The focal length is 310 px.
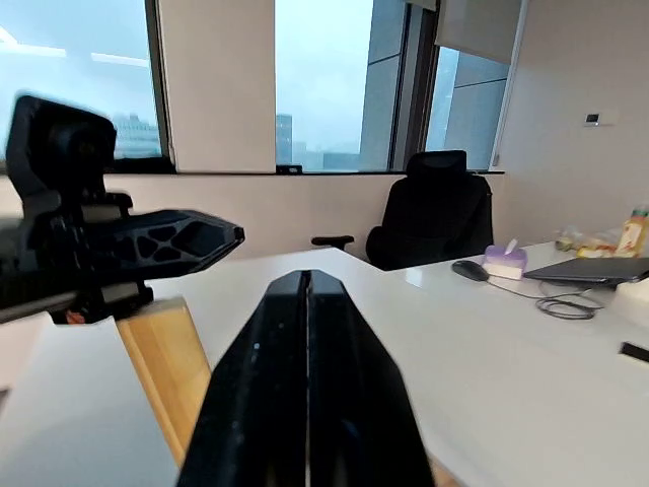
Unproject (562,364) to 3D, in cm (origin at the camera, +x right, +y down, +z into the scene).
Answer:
(36.1, 15.2, 45.1)

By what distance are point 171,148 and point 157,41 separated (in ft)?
1.279

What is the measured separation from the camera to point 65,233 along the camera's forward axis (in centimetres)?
14.3

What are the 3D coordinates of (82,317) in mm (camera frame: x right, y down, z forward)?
(-113, 27, 149)

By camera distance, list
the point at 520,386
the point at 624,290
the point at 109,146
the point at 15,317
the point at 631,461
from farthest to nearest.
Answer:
the point at 624,290
the point at 520,386
the point at 631,461
the point at 109,146
the point at 15,317

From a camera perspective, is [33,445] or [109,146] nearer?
[109,146]

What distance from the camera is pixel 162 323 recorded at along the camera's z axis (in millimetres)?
172

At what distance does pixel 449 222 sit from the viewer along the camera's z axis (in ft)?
4.683

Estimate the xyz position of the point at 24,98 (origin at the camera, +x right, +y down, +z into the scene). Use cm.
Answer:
(-13.0, -7.3, 13.4)

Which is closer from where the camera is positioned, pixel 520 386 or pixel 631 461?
pixel 631 461

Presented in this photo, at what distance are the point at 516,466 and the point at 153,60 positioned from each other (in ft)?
5.198

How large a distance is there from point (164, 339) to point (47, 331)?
0.549 meters

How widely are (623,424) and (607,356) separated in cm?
15.5

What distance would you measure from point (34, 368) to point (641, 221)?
59.59 inches

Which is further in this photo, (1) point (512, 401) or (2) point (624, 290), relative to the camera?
(2) point (624, 290)

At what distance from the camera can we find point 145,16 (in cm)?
118.6

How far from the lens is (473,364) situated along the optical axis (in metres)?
0.453

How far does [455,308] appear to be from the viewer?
611 millimetres

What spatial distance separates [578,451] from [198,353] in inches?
15.68

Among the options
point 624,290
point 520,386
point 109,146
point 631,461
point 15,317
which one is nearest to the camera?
point 15,317

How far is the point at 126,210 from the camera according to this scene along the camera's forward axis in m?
0.165

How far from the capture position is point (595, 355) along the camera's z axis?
46.8 centimetres

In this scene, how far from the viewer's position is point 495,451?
1.058 feet
